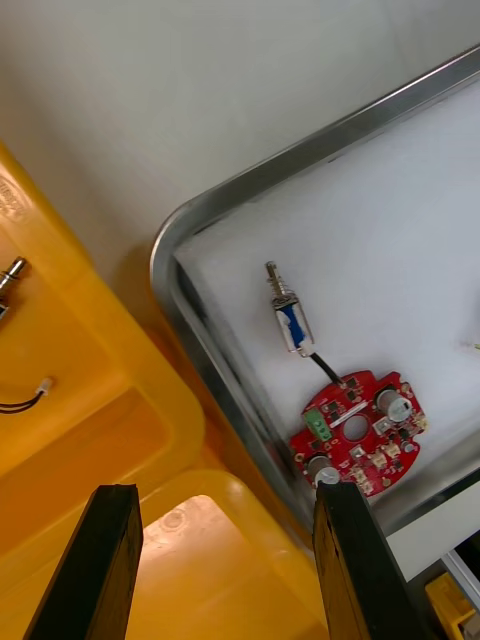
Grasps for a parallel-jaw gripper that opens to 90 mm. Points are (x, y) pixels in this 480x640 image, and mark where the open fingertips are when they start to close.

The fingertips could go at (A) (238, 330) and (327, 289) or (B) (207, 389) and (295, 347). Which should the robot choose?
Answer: A

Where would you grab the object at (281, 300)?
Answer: [[253, 321], [311, 295]]

